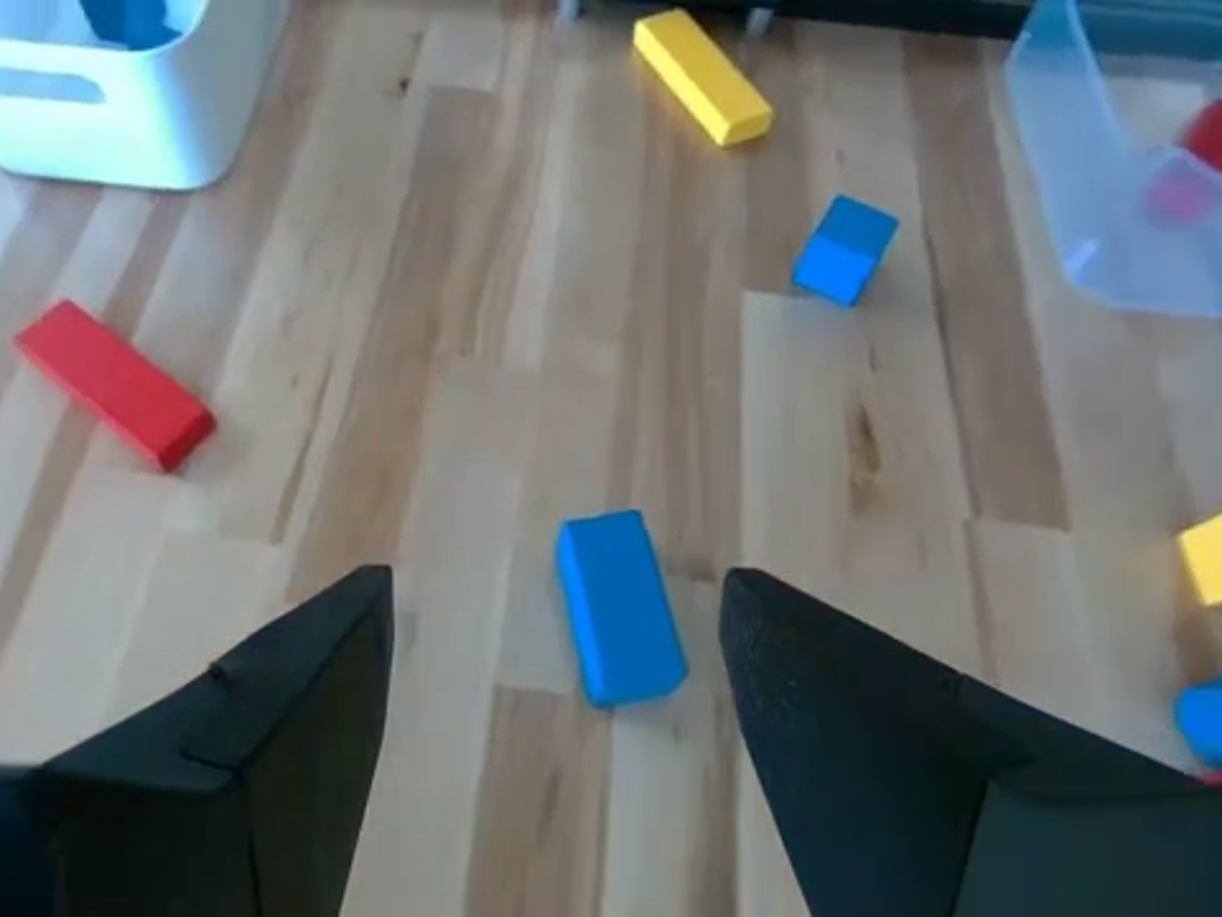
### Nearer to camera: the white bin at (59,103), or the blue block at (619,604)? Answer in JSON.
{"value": "blue block"}

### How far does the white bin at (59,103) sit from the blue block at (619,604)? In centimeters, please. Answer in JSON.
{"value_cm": 31.9}

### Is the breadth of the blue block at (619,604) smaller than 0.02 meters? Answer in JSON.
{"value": false}

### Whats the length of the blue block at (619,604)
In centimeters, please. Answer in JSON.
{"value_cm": 6.5}

